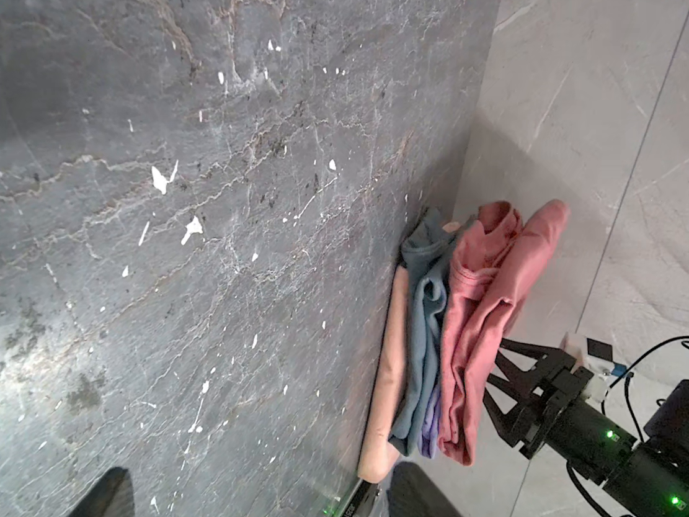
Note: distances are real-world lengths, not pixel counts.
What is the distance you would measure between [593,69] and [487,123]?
4.80 inches

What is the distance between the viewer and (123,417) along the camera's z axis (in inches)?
5.28

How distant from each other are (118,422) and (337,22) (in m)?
0.189

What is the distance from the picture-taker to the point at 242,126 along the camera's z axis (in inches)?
6.17

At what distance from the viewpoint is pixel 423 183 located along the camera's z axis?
1.365 feet

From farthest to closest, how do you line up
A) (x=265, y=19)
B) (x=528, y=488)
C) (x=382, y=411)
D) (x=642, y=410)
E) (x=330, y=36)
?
1. (x=528, y=488)
2. (x=642, y=410)
3. (x=382, y=411)
4. (x=330, y=36)
5. (x=265, y=19)

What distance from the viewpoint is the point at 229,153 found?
0.504 feet

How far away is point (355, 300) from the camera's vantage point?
0.325 m

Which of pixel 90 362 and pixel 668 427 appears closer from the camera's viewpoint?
pixel 90 362

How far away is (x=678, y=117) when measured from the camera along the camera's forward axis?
1.801 feet

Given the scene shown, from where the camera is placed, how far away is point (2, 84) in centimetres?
7.9

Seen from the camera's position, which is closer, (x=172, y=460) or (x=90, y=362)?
(x=90, y=362)

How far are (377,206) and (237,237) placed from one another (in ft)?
0.535

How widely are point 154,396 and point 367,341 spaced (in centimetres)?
25.7

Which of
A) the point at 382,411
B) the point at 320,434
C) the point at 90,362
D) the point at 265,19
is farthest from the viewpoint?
the point at 382,411

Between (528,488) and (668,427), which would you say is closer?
(668,427)

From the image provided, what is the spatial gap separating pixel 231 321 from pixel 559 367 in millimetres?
396

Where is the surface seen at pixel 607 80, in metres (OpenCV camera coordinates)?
(0.301, -0.196, 0.564)

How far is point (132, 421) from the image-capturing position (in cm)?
13.9

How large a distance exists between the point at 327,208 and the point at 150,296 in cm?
12.8

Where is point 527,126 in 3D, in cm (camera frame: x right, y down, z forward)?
(23.2, -16.2, 60.8)

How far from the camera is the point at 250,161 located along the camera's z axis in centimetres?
16.7

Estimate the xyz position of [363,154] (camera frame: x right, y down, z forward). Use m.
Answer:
(0.010, -0.062, 0.272)
